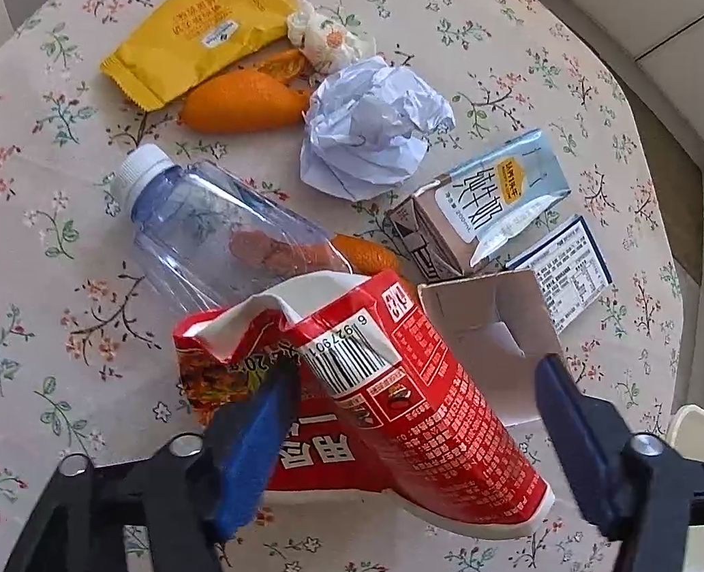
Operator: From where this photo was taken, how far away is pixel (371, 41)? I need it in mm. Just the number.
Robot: 228
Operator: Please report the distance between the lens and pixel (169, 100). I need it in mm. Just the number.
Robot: 190
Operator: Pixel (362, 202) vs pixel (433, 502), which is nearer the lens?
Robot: pixel (433, 502)
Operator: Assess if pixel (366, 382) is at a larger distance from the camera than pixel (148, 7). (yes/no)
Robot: No.
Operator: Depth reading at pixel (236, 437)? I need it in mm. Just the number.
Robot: 82
